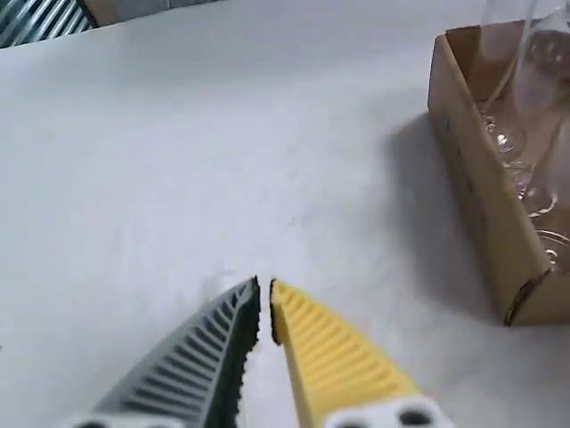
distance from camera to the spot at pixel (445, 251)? around 0.200m
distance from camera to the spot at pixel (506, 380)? around 0.161m
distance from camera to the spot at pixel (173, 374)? around 0.087m
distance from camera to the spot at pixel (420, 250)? around 0.202m
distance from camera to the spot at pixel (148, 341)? around 0.195m
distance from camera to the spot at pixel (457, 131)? around 0.211m
